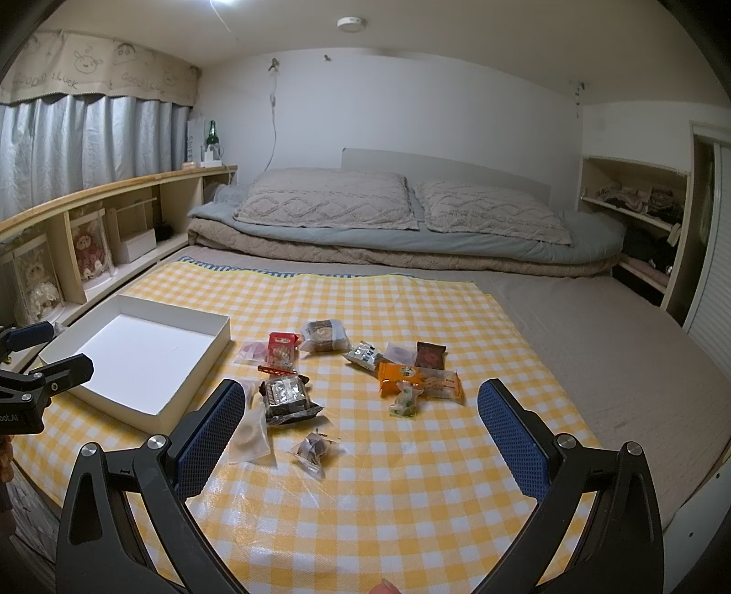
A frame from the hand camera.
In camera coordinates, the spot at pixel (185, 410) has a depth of 307 millimeters.
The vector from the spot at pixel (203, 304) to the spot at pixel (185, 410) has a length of 335 millimeters.
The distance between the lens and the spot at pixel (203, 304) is 583 millimeters.
